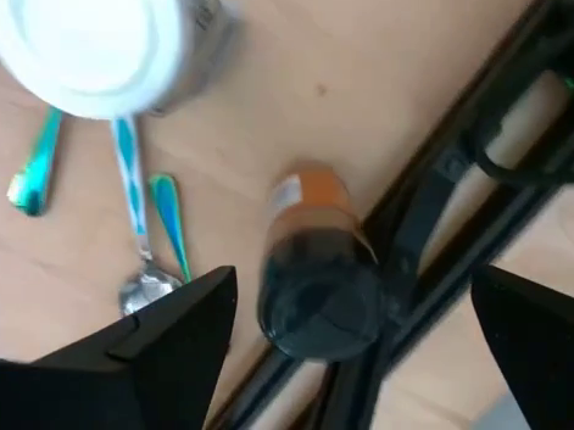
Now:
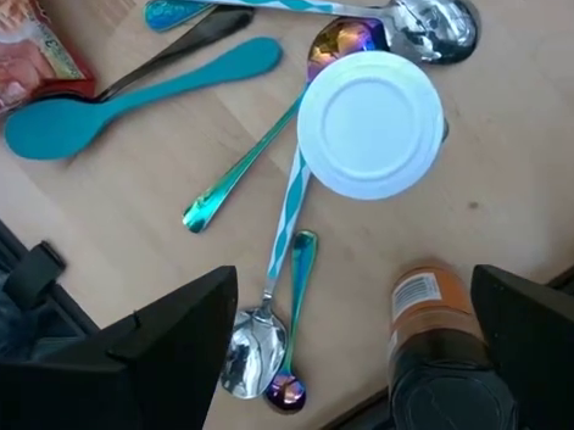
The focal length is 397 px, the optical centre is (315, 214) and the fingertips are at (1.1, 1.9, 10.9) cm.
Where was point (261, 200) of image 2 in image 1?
[95, 156]
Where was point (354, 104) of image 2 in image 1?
[43, 5]
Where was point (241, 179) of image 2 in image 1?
[61, 138]
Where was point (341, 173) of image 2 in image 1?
[81, 92]
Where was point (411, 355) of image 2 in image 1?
[275, 266]
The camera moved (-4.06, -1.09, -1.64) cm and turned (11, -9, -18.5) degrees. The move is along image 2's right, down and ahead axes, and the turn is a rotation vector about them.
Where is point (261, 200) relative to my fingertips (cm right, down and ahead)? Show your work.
In image 1: (95, 156)
Lens distortion: small
Without the rotation = (95, 156) rotated by (-11, 9, 18.5) degrees = (189, 181)
Shift in x = 189 − 261 = -72 px
Pixels from centre = 189 − 315 = -126 px
Depth = (focal length × move right − pixels from centre × move ahead) ÷ shift = (397 × (-4.06) − (-126) × (-1.64)) ÷ (-72) = (-1611.82 − 206.64) ÷ (-72) = -1818.46 ÷ (-72) = 25.3 cm
Right of the camera = (x − centre x) × depth ÷ focal length = (261 − 315) × 25.3 ÷ 397 = -3.4 cm
Down from the camera = (y − centre y) × depth ÷ focal length = (200 − 214) × 25.3 ÷ 397 = -0.9 cm
From the fingertips = (right, down, depth) − fingertips = (-3.4, -0.9, 25.3) − (1.1, 1.9, 10.9) = (-4.5, -2.8, 14.4) cm
Between the fingers? no
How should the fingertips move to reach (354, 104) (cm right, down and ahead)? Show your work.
In image 1: (43, 5)
Lens distortion: small
Without the rotation = (43, 5) rotated by (-11, 9, 18.5) degrees = (199, 52)
Shift in x = 199 − 354 = -155 px
Pixels from centre = 199 − 315 = -116 px
Depth = (focal length × move right − pixels from centre × move ahead) ÷ shift = (397 × (-4.06) − (-116) × (-1.64)) ÷ (-155) = (-1611.82 − 190.24) ÷ (-155) = -1802.06 ÷ (-155) = 11.6 cm
Right of the camera = (x − centre x) × depth ÷ focal length = (354 − 315) × 11.6 ÷ 397 = 1.1 cm
Down from the camera = (y − centre y) × depth ÷ focal length = (104 − 214) × 11.6 ÷ 397 = -3.2 cm
From the fingertips = (right, down, depth) − fingertips = (1.1, -3.2, 11.6) − (1.1, 1.9, 10.9) = (0.0, -5.1, 0.7) cm
Between the fingers? no
